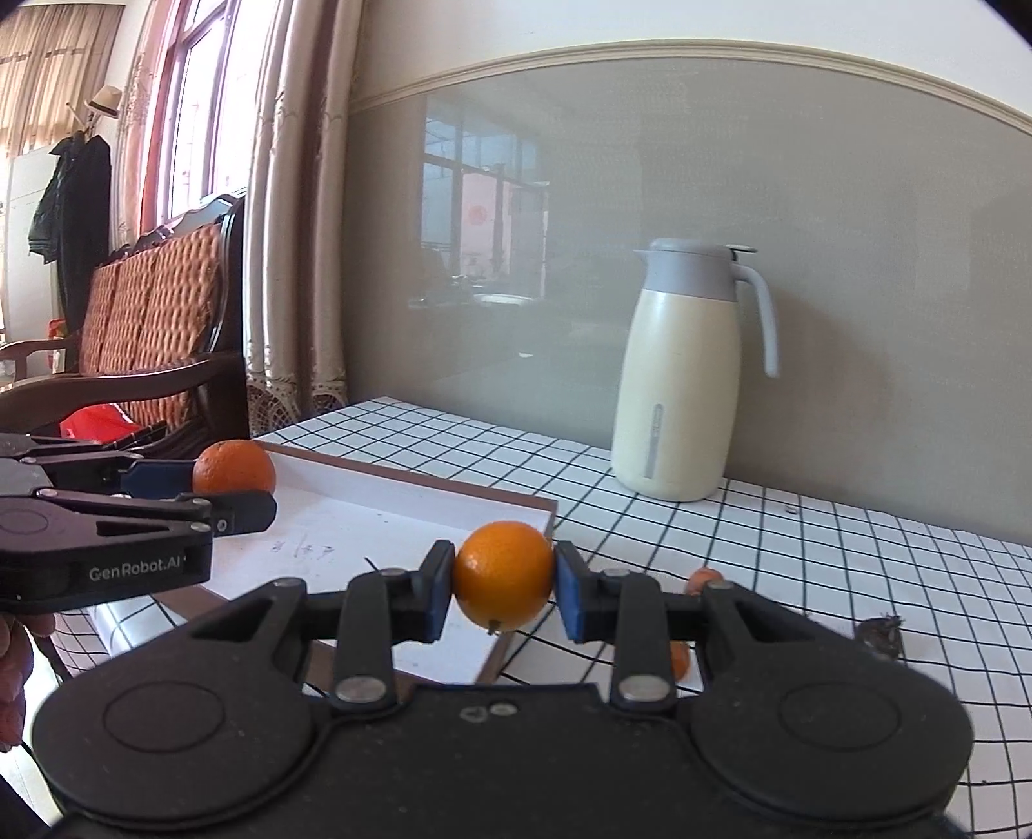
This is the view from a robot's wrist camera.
gripper aperture needed for the small orange at pixel (503, 569), in mm? Answer: Somewhere near 28 millimetres.
distance camera the small orange at pixel (503, 569)
Report lengths in mm. Answer: I'd estimate 125 millimetres.
